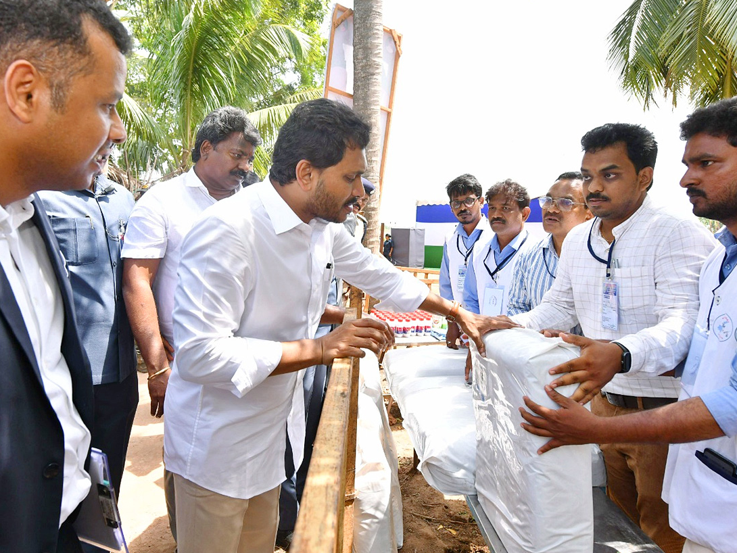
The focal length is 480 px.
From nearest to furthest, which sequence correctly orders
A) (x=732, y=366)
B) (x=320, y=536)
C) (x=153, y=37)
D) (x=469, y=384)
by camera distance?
1. (x=320, y=536)
2. (x=732, y=366)
3. (x=469, y=384)
4. (x=153, y=37)

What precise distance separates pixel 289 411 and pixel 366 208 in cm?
290

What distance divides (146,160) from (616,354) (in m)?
23.1

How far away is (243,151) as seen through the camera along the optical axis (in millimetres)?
2768

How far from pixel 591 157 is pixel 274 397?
6.35 ft

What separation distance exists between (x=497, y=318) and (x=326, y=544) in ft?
5.75

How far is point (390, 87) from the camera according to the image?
4.62 metres

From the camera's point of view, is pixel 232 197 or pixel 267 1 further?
pixel 267 1

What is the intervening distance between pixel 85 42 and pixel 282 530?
9.82ft

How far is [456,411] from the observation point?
9.49 ft

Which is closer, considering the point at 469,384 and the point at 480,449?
the point at 480,449

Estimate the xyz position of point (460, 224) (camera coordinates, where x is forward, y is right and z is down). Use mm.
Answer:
(4923, 948, -540)

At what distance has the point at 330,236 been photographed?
2.16 m

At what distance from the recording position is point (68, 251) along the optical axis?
224cm

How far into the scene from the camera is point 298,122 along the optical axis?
174 cm

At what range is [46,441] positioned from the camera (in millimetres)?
936

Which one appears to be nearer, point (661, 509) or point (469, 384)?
point (661, 509)

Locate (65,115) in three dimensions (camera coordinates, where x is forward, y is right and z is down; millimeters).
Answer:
(933, -599, -319)

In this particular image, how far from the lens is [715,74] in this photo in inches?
393

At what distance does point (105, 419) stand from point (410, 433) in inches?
70.2

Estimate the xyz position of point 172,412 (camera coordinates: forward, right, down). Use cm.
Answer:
(179, -74, 51)

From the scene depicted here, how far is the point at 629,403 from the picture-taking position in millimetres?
2312

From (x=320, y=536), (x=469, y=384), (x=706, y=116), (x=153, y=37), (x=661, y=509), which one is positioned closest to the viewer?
(x=320, y=536)
